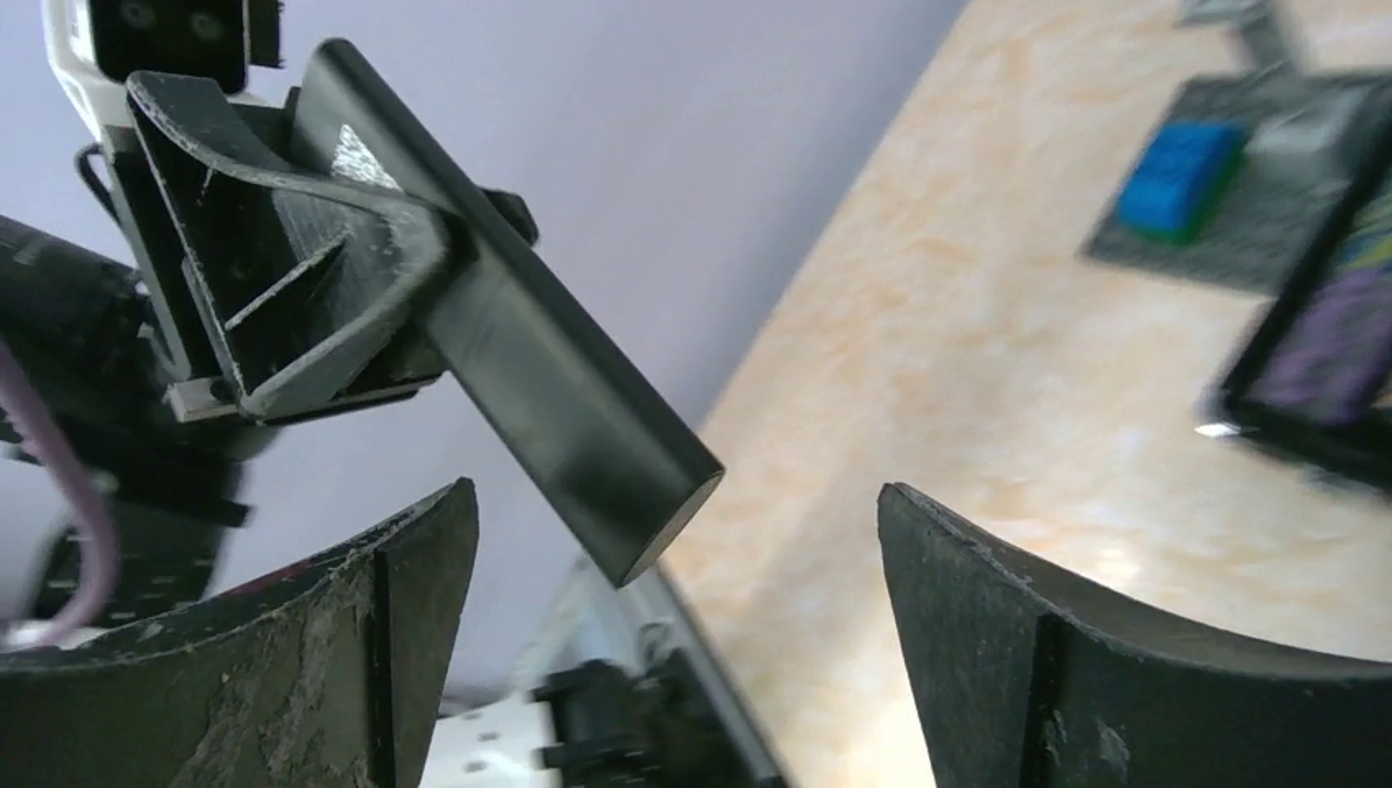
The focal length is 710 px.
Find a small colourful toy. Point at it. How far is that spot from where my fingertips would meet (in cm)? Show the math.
Where the fingertips would meet: pixel (677, 497), depth ≈ 14.9 cm
Small colourful toy: pixel (1190, 160), depth ≈ 38.2 cm
Forward = object depth − fingertip depth = 38.2 − 14.9 = 23.3 cm
Right of the fingertips ≈ 27.3 cm
Down from the fingertips ≈ -15.1 cm
Distance = √(forward² + right² + down²) = √(23.3² + 27.3² + (-15.1)²) = 38.9 cm
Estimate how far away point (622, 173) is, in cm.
64.6
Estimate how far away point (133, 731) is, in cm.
5.6
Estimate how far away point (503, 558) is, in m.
0.771
